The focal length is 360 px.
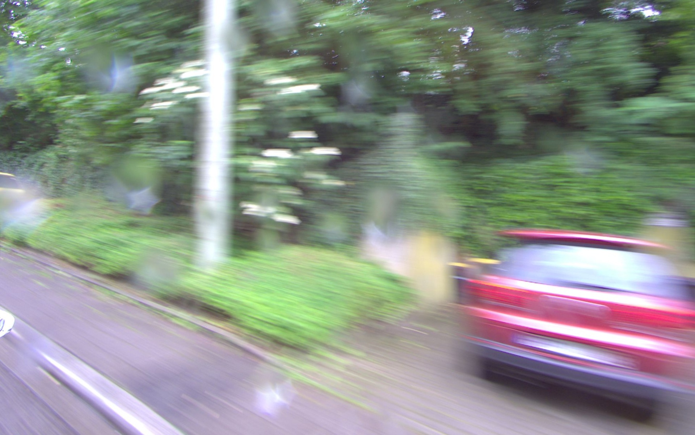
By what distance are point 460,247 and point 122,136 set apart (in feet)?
25.6

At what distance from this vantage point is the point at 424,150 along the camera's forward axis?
7.12m

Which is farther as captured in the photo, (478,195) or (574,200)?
(478,195)

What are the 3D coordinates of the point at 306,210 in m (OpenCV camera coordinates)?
(-0.81, -0.31, 6.83)

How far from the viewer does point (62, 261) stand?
6053 mm

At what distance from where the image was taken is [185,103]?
4883 millimetres

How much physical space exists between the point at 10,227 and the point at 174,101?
516 cm

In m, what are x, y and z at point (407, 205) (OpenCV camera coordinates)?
(1.00, -0.36, 6.08)

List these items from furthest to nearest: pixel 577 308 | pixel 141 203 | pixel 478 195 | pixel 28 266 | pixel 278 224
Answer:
pixel 141 203 → pixel 478 195 → pixel 28 266 → pixel 278 224 → pixel 577 308

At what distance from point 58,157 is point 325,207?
1242cm

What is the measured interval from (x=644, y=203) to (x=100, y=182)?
1462 centimetres

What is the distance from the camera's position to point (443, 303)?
7.91 metres

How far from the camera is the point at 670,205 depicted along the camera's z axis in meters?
7.23

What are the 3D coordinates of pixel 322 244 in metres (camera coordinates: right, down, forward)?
(-0.48, 0.30, 6.47)

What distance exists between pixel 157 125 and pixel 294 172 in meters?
2.11

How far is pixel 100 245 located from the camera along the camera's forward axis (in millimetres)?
5489

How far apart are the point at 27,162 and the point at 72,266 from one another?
1282 centimetres

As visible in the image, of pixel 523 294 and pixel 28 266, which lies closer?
pixel 523 294

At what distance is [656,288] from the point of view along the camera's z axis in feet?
9.47

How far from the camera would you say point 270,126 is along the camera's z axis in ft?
18.5

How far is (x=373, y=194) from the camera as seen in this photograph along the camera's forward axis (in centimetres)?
639

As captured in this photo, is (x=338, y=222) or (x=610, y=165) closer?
(x=338, y=222)

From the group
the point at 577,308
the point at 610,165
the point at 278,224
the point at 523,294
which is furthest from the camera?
the point at 610,165
